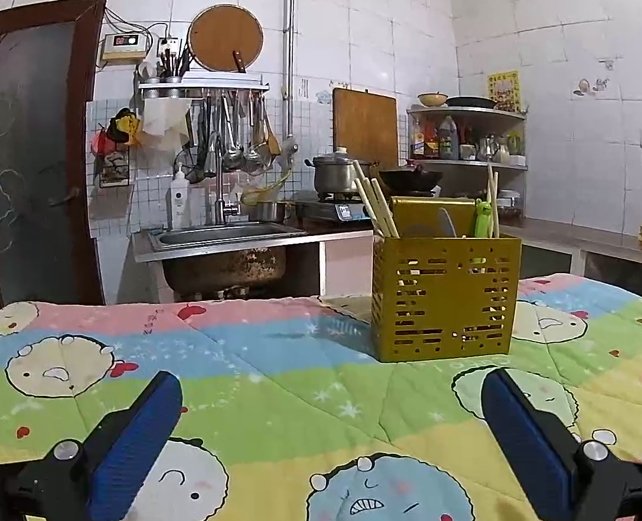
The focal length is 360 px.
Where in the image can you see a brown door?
[32,156]

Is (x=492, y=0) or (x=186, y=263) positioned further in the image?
(x=492, y=0)

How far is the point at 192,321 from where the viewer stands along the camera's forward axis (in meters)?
0.446

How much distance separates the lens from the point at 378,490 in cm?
18.9

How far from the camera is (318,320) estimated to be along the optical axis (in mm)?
451

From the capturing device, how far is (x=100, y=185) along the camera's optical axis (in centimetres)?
119.8

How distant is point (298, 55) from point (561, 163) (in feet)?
5.201

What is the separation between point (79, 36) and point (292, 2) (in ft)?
3.525

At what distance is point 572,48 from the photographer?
1.479 metres

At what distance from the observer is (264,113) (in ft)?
5.266

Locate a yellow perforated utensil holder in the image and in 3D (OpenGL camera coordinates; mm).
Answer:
(444, 298), at (124, -38, -351)

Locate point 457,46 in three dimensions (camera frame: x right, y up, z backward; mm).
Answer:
(986, 1579, -2214)

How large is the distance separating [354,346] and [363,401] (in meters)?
0.104

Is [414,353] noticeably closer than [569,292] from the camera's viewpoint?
Yes

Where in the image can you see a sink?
(228, 236)

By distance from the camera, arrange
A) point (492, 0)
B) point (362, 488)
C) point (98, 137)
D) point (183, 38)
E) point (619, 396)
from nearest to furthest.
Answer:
point (362, 488) → point (619, 396) → point (98, 137) → point (183, 38) → point (492, 0)

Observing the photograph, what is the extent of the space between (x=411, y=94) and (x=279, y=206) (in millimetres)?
1182

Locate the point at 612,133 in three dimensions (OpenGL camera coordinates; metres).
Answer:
(1.563, 0.706, -1.416)

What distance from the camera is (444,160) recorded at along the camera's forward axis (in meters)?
1.978

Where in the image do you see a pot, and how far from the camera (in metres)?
(332, 173), 1.476 metres

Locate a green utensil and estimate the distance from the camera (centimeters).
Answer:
(481, 218), 40.2 centimeters

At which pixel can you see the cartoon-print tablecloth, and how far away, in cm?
[270,416], 26.9 cm

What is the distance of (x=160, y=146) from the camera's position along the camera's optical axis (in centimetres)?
132.3
